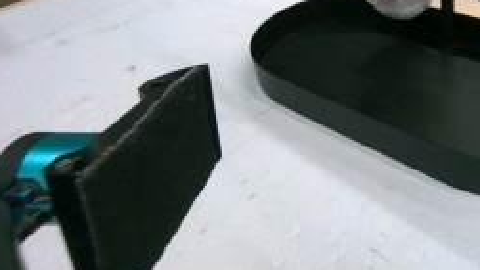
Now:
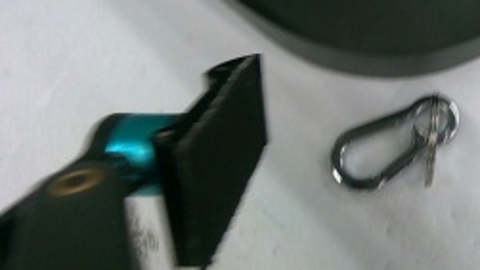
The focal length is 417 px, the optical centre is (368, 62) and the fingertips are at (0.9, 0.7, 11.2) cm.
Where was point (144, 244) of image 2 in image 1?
out of view
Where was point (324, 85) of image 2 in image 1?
out of view
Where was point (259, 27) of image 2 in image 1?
[436, 178]
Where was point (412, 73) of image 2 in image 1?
out of view
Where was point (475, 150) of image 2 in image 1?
out of view
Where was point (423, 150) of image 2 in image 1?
out of view
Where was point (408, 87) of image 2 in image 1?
out of view
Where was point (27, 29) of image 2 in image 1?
[275, 190]
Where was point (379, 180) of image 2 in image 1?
out of view
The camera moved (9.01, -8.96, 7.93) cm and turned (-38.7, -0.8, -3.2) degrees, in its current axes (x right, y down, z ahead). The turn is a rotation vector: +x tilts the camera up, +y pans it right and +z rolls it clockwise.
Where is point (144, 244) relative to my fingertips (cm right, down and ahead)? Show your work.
Match in image 1: out of view, so can't triangulate
Estimated depth ≈ 14.2 cm
Right of the camera = (x - centre x) × depth / focal length = (144 - 368) × 14.2 / 417 = -7.6 cm
Down from the camera = (y - centre y) × depth / focal length = (244 - 62) × 14.2 / 417 = 6.2 cm
From the fingertips = (right, down, depth) - fingertips = (-7.6, 6.2, 14.2) - (0.9, 0.7, 11.2) = (-8.5, 5.5, 3.0) cm
Between the fingers? no
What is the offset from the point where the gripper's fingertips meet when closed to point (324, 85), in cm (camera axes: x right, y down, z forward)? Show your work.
Match in image 1: out of view, so can't triangulate
Estimated depth ≈ 15.9 cm
Right of the camera = (x - centre x) × depth / focal length = (324 - 368) × 15.9 / 417 = -1.7 cm
Down from the camera = (y - centre y) × depth / focal length = (85 - 62) × 15.9 / 417 = 0.9 cm
From the fingertips = (right, down, depth) - fingertips = (-1.7, 0.9, 15.9) - (0.9, 0.7, 11.2) = (-2.6, 0.2, 4.7) cm
Between the fingers? no
